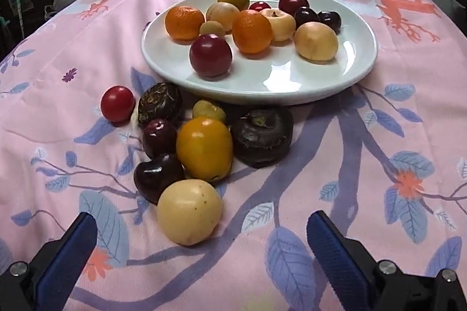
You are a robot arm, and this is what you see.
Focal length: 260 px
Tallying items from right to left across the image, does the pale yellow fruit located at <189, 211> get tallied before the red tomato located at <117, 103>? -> yes
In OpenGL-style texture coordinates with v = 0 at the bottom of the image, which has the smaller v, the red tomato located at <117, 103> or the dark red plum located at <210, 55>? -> the red tomato
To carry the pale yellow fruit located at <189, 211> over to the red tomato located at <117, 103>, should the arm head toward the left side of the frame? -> yes
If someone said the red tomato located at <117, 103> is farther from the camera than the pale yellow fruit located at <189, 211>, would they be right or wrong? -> right
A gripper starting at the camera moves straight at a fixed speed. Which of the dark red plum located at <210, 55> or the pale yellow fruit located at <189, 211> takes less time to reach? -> the pale yellow fruit
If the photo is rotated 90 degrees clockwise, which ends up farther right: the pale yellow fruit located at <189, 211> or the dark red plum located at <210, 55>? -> the dark red plum
